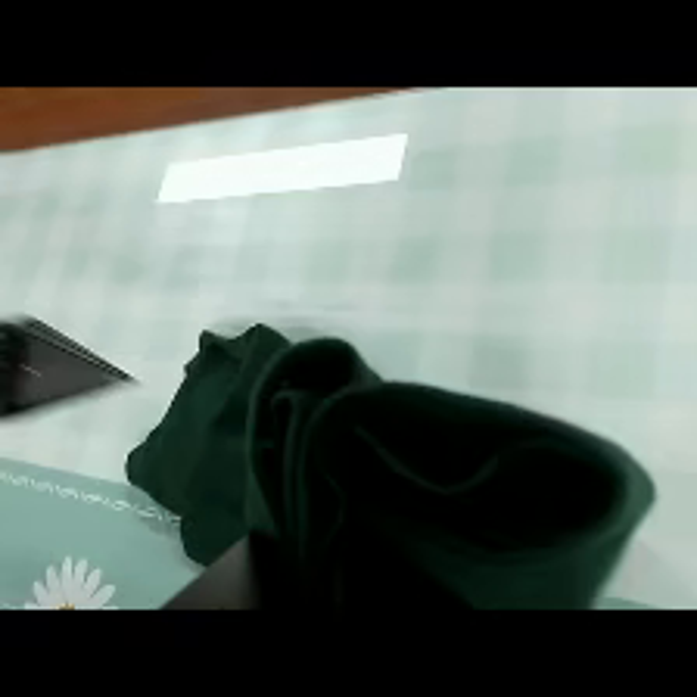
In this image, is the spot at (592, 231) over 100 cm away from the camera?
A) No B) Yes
A

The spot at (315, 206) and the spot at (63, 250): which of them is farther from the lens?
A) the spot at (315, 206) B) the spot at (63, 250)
B

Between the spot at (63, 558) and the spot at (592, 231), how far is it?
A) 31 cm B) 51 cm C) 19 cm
B

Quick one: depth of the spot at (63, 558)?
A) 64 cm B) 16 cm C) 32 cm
A

